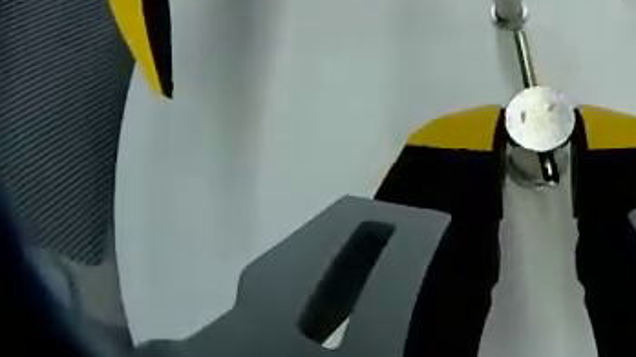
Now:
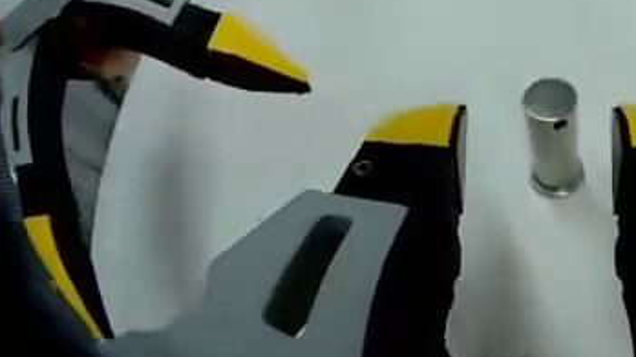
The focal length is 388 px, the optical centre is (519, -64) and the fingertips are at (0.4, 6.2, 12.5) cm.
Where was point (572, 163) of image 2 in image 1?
out of view
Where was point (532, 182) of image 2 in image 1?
out of view
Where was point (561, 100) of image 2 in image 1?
out of view
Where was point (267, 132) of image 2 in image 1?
out of view
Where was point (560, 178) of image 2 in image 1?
out of view
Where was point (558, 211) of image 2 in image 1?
[626, 3]
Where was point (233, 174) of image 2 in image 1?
out of view
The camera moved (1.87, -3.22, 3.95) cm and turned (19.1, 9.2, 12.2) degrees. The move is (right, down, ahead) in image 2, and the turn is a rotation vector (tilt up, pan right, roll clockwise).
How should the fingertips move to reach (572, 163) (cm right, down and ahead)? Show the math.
Match in image 1: out of view, so can't triangulate
Estimated depth ≈ 13.9 cm
Right of the camera ≈ 2.2 cm
Down from the camera ≈ 9.4 cm
From the fingertips = (right, down, depth) - fingertips = (2.2, 9.4, 13.9) - (0.4, 6.2, 12.5) = (1.8, 3.2, 1.4) cm
Would closing now pinch that exact spot? no
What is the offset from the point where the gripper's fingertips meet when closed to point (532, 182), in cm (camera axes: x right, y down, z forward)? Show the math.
Match in image 1: out of view, so can't triangulate
Estimated depth ≈ 15.2 cm
Right of the camera ≈ 0.6 cm
Down from the camera ≈ 11.3 cm
From the fingertips = (right, down, depth) - fingertips = (0.6, 11.3, 15.2) - (0.4, 6.2, 12.5) = (0.2, 5.1, 2.7) cm
Would closing now pinch that exact spot? no
